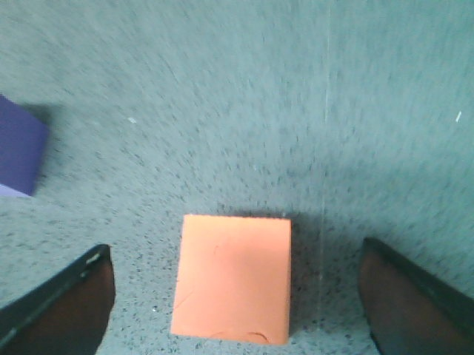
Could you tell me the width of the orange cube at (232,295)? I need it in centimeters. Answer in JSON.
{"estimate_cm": 6}
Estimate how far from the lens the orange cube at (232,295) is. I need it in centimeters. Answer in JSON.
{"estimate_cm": 19}
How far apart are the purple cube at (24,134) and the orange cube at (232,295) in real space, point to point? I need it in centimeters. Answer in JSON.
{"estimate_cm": 20}
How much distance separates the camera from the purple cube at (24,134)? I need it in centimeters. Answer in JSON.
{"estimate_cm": 27}
